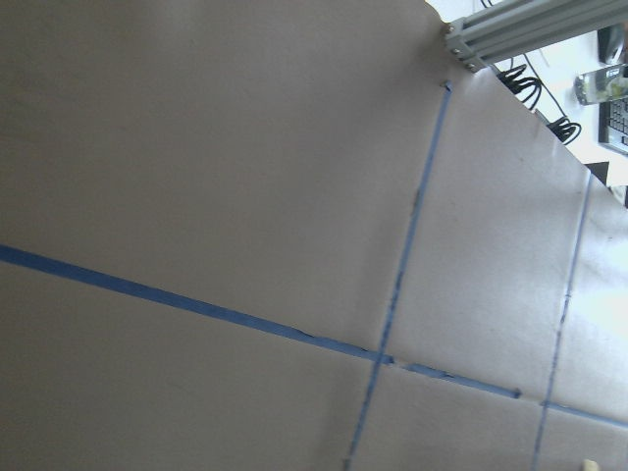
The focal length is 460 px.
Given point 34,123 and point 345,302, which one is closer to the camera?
point 34,123

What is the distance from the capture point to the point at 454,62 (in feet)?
1.80

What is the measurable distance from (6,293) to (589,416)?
0.81 m

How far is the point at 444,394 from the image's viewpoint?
525 millimetres

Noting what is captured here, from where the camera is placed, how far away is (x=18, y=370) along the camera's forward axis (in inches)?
11.47

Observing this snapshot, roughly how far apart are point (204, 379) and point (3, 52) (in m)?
0.27

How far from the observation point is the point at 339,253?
1.449ft

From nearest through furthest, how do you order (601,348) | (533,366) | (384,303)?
(384,303) → (533,366) → (601,348)

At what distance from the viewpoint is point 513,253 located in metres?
0.61

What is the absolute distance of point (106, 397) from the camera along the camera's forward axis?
321 mm

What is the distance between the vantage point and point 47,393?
300 mm

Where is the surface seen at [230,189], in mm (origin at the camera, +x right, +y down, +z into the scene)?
(-70, -40, 379)

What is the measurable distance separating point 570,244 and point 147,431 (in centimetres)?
64.3

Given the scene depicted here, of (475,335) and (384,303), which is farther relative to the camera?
(475,335)

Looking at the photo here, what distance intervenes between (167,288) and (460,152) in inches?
14.99

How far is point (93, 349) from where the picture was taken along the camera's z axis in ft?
1.04

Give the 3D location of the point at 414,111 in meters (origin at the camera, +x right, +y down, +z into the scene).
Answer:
(0.111, -0.141, 0.507)

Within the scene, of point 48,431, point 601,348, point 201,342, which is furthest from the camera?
point 601,348

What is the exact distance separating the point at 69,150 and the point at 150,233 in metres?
0.08

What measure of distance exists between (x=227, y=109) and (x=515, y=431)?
54.8 cm

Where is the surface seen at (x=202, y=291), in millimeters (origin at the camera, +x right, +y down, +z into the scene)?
(-89, 43, 363)

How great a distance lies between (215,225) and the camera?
37.0 centimetres

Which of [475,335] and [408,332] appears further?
[475,335]
